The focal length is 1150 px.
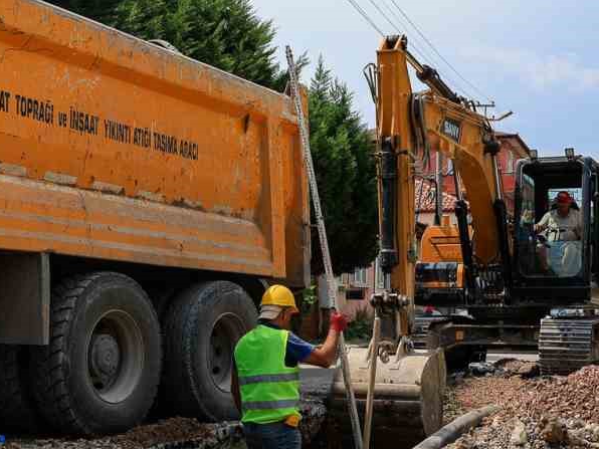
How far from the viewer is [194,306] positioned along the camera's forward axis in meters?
7.93

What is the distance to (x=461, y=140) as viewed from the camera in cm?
1214

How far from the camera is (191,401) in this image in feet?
25.7

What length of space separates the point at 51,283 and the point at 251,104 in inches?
103

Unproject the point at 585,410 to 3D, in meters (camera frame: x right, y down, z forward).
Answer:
(2.07, 1.35, 8.37)

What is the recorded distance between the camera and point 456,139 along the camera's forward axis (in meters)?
12.0

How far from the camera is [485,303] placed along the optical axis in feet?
42.3

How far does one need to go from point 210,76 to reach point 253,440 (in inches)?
113

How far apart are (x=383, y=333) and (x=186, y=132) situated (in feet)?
7.75

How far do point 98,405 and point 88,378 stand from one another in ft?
0.57

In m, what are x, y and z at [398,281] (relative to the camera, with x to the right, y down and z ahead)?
(0.86, 0.50, 9.97)

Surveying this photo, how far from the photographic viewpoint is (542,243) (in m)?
12.7

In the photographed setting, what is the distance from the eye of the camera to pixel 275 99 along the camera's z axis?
924 cm

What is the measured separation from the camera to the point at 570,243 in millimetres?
12587

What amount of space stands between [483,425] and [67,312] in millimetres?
2687

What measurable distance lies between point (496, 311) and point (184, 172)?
18.7ft

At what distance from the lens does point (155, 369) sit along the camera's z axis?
24.5 ft

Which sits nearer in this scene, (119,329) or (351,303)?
(119,329)

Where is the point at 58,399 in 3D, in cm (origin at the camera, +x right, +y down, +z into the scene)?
(-140, 102, 667)
